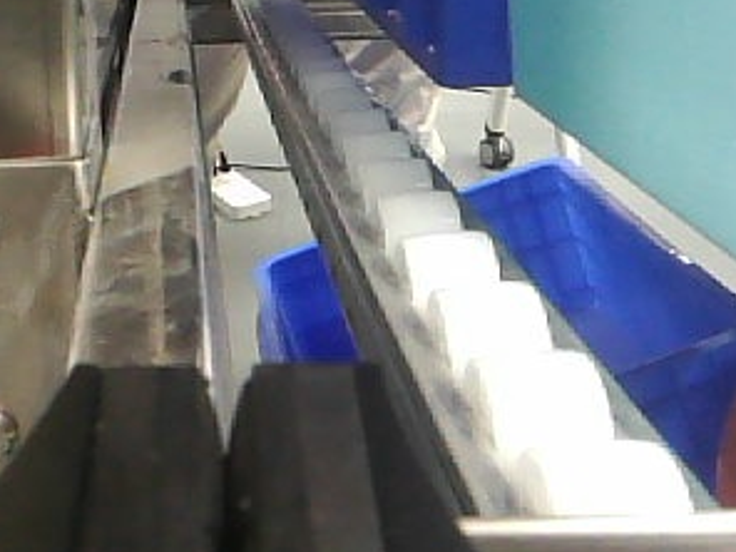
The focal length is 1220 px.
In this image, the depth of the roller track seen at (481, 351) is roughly 28.7 centimetres.
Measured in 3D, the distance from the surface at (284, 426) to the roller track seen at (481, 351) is 19.2 centimetres.
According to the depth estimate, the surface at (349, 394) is 10.2 centimetres from the camera.
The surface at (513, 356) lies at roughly 28.4 centimetres from the camera.
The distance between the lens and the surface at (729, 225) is 30.4 centimetres.
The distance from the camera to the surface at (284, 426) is 9.7 centimetres.
